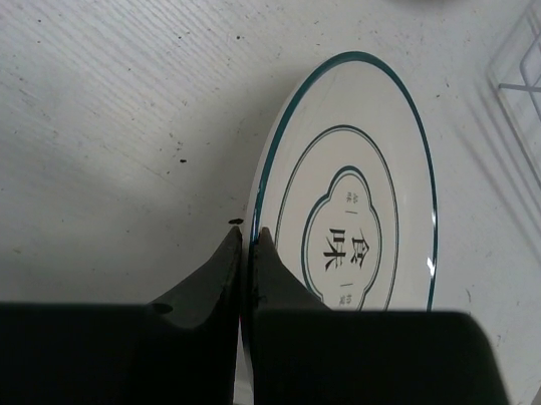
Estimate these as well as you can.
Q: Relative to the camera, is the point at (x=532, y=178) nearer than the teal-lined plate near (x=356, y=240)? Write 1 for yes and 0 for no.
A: 0
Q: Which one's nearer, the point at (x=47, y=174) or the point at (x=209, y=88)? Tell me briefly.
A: Looks like the point at (x=47, y=174).
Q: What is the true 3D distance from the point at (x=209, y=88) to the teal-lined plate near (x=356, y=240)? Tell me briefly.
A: 11.6 cm
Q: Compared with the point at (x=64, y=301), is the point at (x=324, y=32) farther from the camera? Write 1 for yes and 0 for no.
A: 1
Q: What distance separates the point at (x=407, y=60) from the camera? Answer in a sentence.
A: It's 24.1 cm away.
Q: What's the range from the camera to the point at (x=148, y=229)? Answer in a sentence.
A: That's 18.4 cm.
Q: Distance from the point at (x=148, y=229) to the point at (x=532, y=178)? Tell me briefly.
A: Estimated: 33.5 cm.
